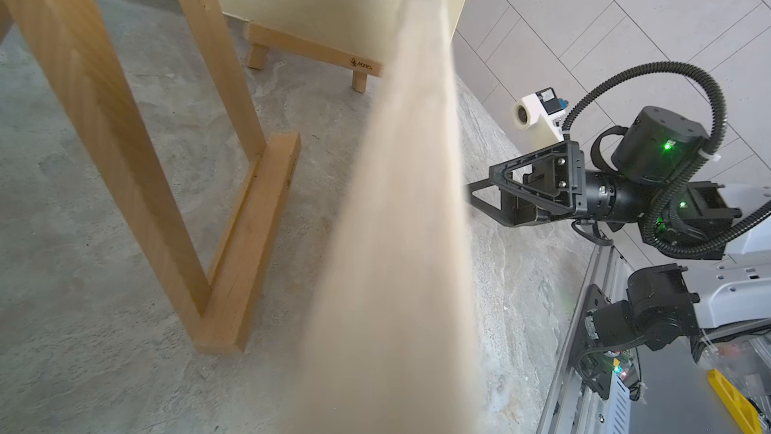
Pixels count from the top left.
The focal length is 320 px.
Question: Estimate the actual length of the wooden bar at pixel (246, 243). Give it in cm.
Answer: 17.7

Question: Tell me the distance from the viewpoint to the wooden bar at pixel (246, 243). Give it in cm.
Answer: 24.0

